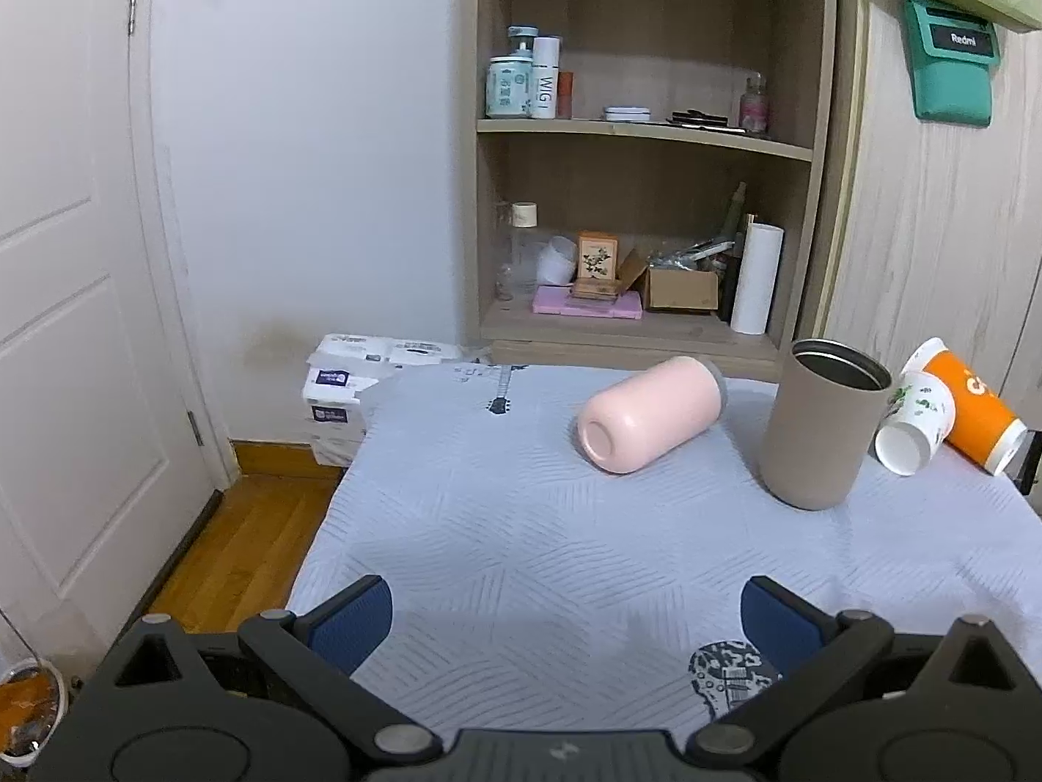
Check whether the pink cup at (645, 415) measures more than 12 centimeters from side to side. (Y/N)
N
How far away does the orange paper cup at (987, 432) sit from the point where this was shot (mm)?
391
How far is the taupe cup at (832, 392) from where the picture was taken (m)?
0.303
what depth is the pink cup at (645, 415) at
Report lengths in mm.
366
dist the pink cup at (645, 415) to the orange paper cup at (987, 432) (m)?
0.336
